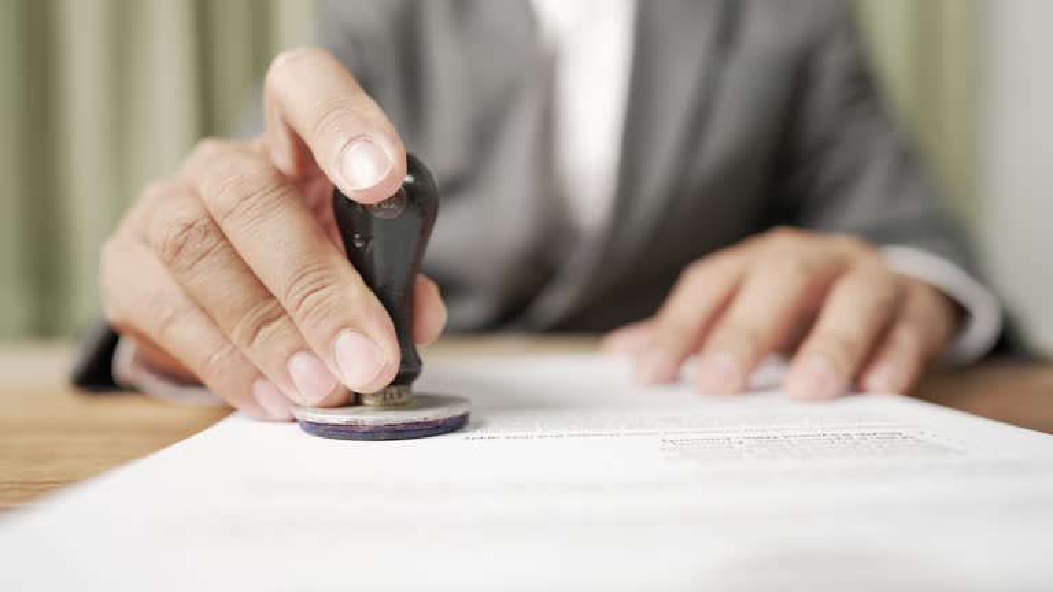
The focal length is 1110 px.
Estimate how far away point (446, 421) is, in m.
0.287
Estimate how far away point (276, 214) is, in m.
0.306
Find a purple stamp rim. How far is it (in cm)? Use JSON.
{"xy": [385, 429], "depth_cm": 28.0}
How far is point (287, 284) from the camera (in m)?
0.299
